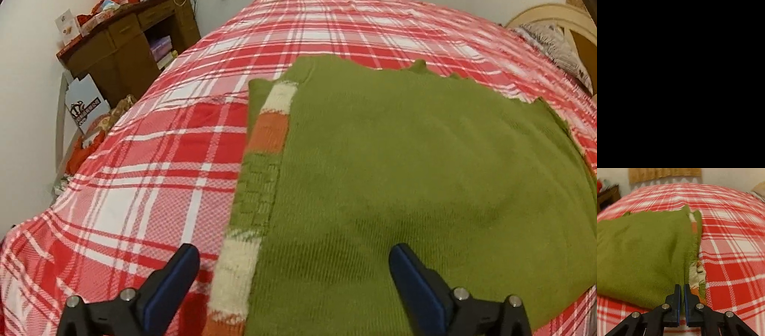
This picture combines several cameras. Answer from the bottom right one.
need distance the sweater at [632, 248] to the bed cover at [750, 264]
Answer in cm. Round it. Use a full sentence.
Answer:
The distance from the sweater at [632, 248] to the bed cover at [750, 264] is 21 cm.
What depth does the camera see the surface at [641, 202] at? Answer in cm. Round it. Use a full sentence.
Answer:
In this image, the depth of the surface at [641, 202] is roughly 44 cm.
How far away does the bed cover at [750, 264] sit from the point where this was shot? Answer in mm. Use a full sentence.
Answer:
Measured from the camera, the bed cover at [750, 264] is 149 mm away.
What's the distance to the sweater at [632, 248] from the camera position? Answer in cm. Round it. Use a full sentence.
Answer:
From the viewpoint of this photo, the sweater at [632, 248] is 14 cm away.
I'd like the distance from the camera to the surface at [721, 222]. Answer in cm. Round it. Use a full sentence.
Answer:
From where the picture was taken, the surface at [721, 222] is about 26 cm away.
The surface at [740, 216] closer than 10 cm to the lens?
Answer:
No
